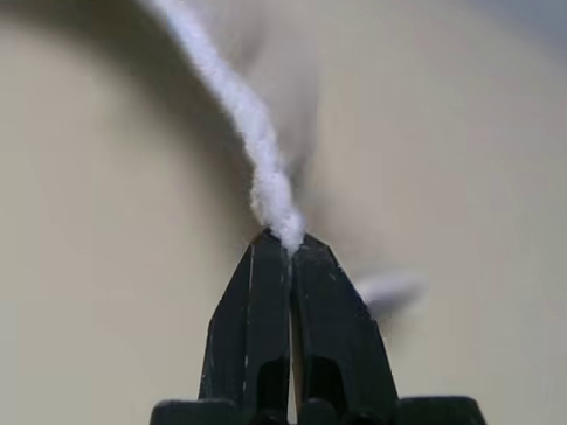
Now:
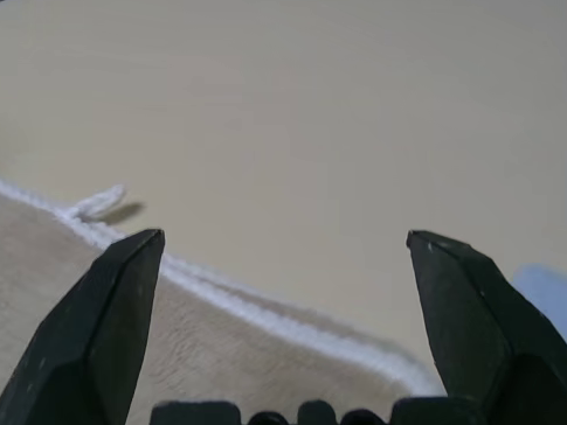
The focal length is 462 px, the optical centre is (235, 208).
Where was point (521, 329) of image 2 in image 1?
on the gripper
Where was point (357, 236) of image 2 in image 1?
hidden
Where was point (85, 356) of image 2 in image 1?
on the gripper
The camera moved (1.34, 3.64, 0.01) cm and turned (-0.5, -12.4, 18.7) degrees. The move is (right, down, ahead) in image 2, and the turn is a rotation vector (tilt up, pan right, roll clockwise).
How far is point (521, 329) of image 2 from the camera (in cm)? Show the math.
Same point in image 1: it moves with the camera, so can't triangulate
Depth ~ 7.9 cm
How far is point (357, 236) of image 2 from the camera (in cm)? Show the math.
Same point in image 1: hidden, so can't triangulate
Depth ~ 29.4 cm
